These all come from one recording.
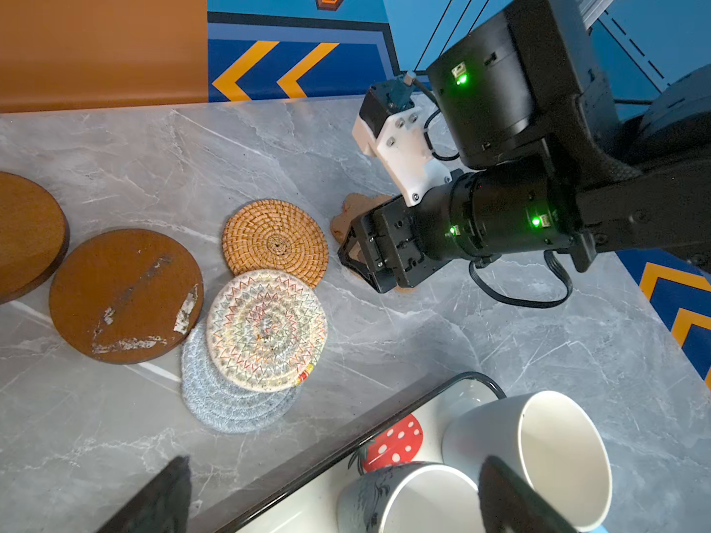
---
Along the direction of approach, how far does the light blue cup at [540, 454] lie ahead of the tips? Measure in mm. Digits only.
126
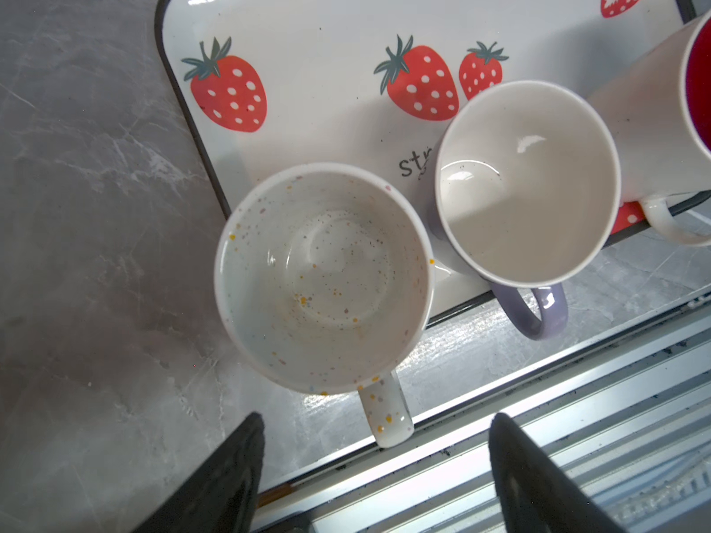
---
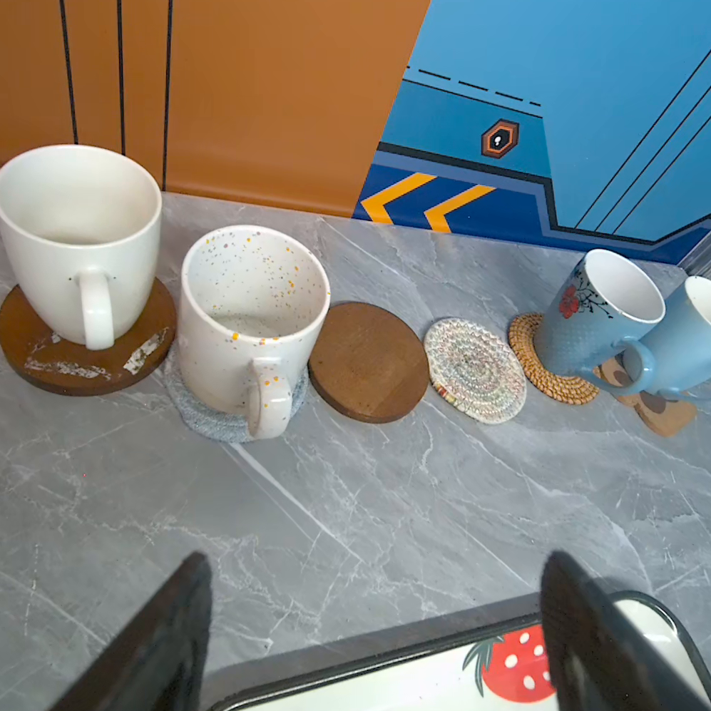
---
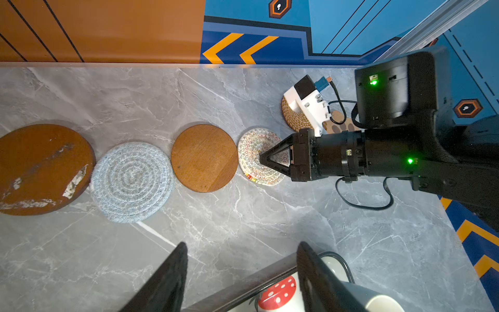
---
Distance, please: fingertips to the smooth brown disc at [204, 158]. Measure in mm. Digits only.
207
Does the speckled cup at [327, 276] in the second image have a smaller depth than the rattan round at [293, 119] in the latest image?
yes
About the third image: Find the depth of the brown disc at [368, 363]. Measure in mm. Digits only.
401
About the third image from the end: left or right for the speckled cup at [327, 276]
left
